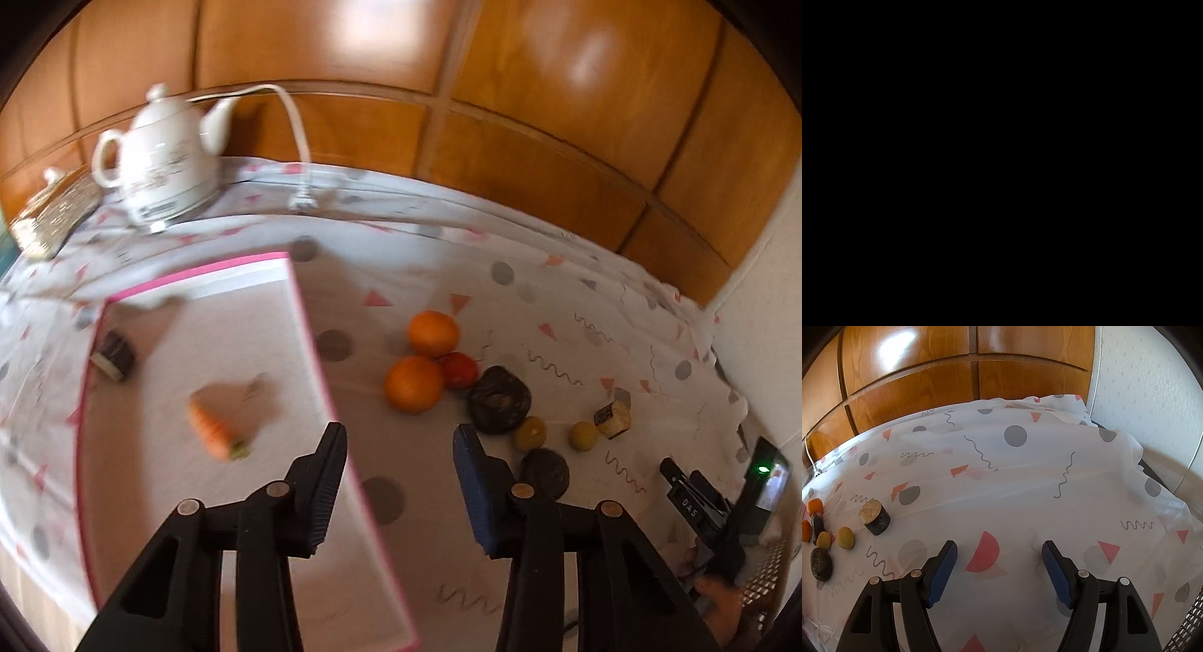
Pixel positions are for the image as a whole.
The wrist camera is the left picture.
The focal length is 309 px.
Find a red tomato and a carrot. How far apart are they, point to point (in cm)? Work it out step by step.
Red tomato: at (460, 371), depth ≈ 22.6 cm
Carrot: at (214, 430), depth ≈ 15.5 cm
Difference in the image plane ≈ 15.8 cm
Depth difference = 22.6 − 15.5 = 7.1 cm
Straight-line distance = √(difference in the image plane² + depth difference²) = √(15.8² + 7.1²) = 17.3 cm
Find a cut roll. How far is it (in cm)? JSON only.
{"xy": [613, 418], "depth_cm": 22.9}
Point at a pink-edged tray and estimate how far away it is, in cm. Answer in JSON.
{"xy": [259, 351], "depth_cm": 21.6}
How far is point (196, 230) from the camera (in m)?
0.28
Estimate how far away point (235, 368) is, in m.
0.20
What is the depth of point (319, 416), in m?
0.20
